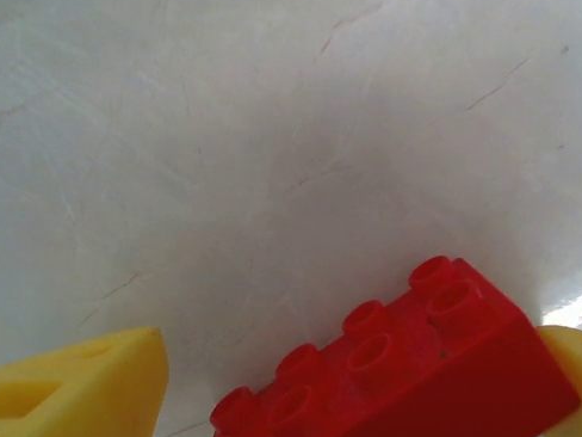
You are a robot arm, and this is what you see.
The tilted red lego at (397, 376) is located 0.023 meters from the end effector's fingertips.
